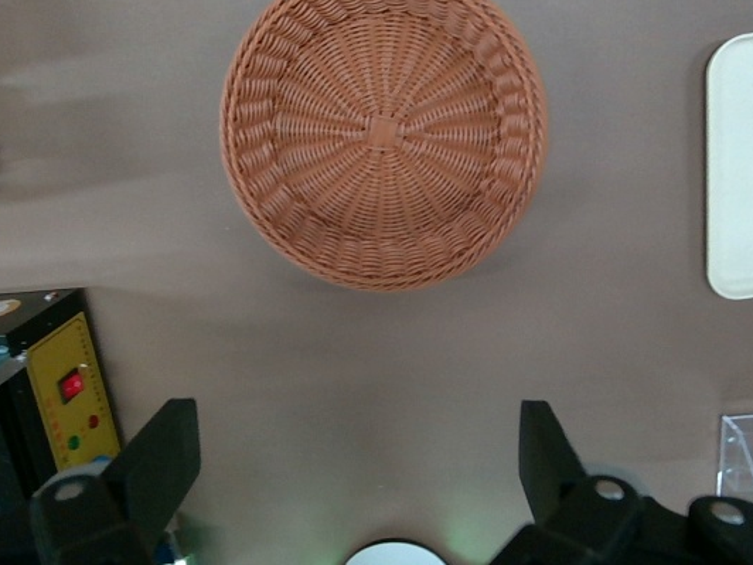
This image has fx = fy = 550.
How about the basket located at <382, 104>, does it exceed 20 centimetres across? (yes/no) Yes
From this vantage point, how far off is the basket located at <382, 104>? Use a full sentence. The basket located at <382, 104> appears at a camera distance of 52.4 centimetres.
